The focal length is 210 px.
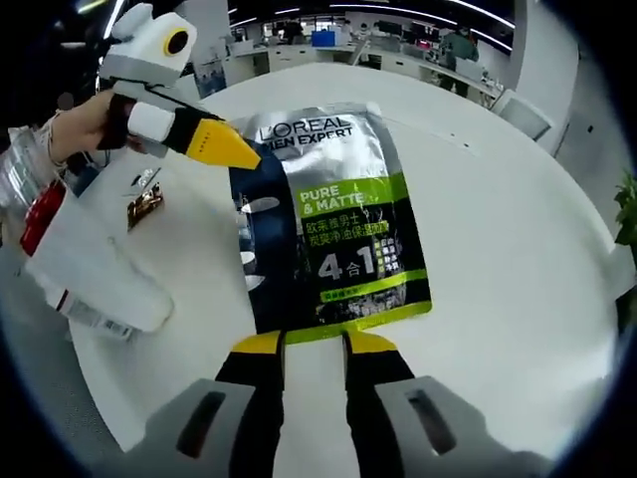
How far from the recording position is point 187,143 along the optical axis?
0.319ft

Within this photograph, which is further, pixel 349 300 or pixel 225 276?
pixel 225 276

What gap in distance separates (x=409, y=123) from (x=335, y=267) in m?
0.31

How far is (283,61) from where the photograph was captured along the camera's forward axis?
1.91m

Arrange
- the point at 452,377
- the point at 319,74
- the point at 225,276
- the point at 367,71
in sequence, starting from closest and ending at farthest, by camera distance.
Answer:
the point at 452,377 → the point at 225,276 → the point at 319,74 → the point at 367,71

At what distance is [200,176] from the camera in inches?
8.84

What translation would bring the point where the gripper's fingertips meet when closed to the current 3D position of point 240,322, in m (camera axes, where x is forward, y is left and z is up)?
(0.001, 0.063, -0.001)

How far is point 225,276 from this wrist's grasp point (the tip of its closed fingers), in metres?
0.09

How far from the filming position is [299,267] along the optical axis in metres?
0.12

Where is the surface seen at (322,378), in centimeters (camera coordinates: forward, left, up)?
(10.7, -0.4, -8.4)

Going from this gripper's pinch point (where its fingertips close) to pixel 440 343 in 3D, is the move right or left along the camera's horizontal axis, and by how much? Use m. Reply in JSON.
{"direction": "right", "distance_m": 0.074}

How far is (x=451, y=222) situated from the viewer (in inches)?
6.73

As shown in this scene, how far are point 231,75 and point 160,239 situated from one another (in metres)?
3.63

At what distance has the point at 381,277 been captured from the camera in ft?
0.40

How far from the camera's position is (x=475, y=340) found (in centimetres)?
10.9

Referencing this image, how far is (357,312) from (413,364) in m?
0.05

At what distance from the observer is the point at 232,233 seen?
6.72 inches

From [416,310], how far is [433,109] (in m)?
0.47

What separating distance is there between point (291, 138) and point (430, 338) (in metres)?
0.16

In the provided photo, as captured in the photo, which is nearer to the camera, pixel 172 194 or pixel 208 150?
pixel 208 150

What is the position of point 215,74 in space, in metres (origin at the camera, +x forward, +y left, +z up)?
(2.438, 1.725, 2.825)

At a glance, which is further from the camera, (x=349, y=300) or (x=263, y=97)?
(x=263, y=97)

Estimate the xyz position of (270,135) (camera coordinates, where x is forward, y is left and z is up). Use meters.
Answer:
(0.122, 0.030, 0.067)

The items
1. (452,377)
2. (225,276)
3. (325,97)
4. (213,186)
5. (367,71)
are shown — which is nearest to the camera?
(452,377)

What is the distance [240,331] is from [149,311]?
0.08m

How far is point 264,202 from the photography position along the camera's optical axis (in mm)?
124

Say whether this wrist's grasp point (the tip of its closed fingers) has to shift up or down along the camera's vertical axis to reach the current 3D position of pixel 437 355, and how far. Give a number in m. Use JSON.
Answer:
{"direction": "down", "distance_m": 0.022}
